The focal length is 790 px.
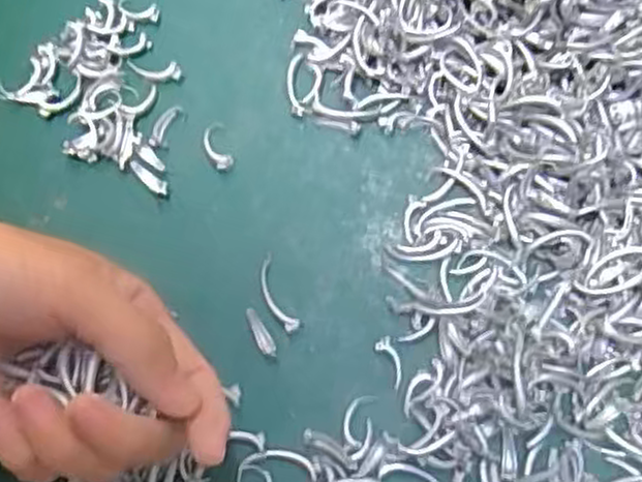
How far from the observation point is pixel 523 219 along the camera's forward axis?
1.047ft

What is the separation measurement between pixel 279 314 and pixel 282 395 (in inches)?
1.25

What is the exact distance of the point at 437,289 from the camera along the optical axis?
0.319 m

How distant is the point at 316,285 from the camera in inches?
12.69

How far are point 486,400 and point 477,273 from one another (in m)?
0.052

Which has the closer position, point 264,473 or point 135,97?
point 264,473

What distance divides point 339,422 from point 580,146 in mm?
145

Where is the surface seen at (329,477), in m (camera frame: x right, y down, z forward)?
(0.003, 0.089, 0.295)

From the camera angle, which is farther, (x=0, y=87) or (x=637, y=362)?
(x=0, y=87)

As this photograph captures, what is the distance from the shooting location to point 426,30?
0.341 m

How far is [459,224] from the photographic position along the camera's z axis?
32.8 centimetres

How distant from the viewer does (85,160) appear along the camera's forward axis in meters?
0.337

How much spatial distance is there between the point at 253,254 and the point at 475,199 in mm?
96

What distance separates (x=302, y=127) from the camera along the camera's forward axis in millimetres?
345

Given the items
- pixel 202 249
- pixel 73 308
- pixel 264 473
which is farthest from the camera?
pixel 202 249

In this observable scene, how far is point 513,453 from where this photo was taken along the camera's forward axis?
0.973 ft

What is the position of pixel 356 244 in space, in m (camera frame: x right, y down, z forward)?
(0.015, 0.002, 0.329)

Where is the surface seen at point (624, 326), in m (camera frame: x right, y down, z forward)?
(0.117, 0.033, 0.303)

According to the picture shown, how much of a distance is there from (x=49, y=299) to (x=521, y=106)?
20.0 cm

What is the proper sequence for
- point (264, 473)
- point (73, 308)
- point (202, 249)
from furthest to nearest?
point (202, 249) → point (264, 473) → point (73, 308)

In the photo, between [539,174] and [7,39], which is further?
[7,39]

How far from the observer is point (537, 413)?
0.299 m

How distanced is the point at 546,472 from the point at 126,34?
0.837 ft
